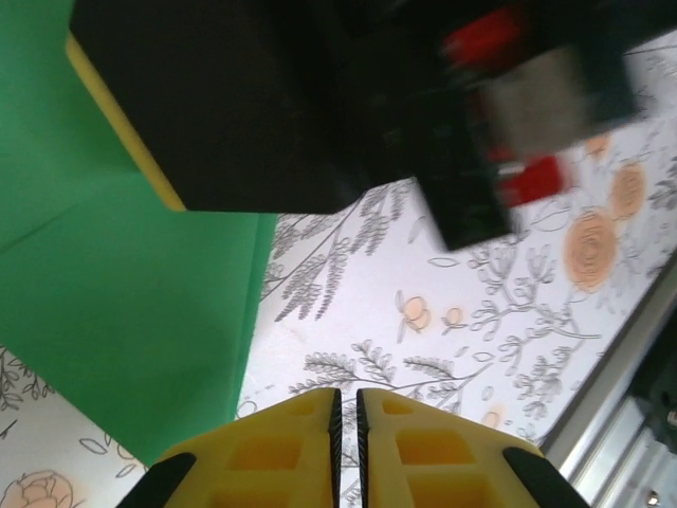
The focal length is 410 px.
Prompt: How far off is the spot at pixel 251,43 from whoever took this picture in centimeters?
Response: I'd estimate 6.0 cm.

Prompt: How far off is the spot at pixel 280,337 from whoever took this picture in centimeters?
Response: I'd estimate 13.3 cm.

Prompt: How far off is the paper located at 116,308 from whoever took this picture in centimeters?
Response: I'd estimate 11.1 cm.

